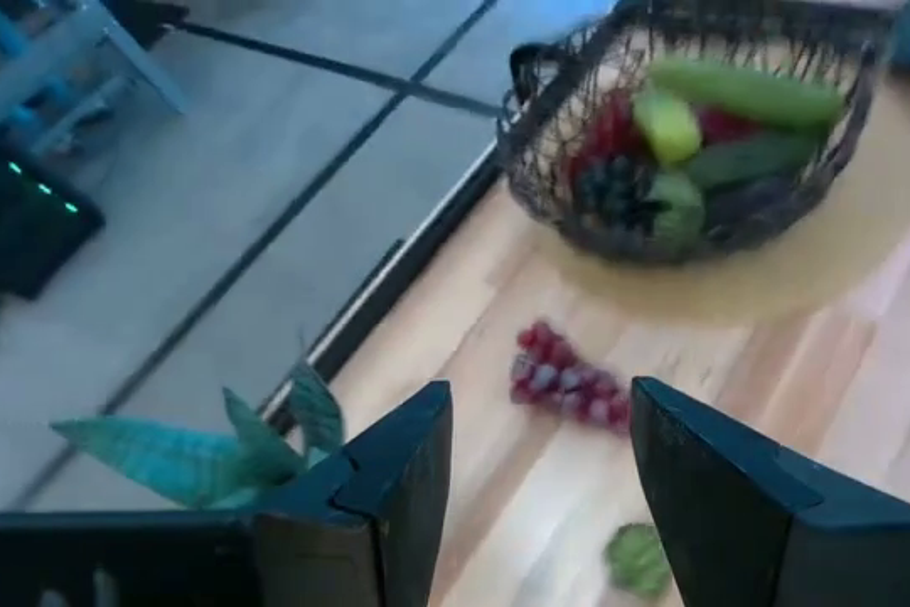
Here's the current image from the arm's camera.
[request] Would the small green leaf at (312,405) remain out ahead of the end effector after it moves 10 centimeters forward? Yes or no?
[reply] yes
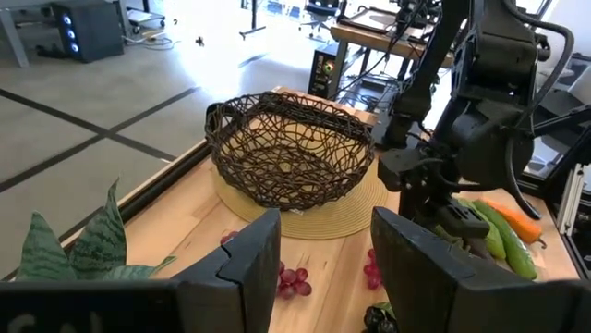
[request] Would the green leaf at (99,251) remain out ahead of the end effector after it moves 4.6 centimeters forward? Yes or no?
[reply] yes
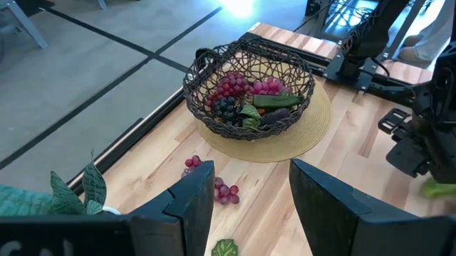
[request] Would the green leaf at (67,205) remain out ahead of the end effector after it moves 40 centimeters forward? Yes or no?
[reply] no
